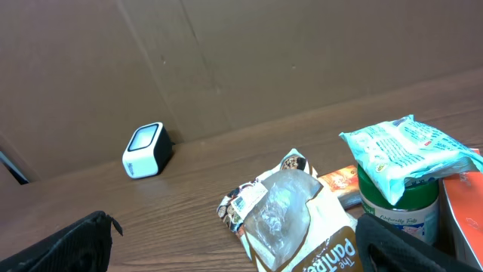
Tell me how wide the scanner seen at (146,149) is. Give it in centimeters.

about 13 cm

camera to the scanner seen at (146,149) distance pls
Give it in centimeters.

about 57 cm

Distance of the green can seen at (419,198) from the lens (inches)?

about 7 in

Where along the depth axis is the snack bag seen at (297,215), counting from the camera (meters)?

about 0.26 m

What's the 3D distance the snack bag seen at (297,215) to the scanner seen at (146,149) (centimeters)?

about 41 cm

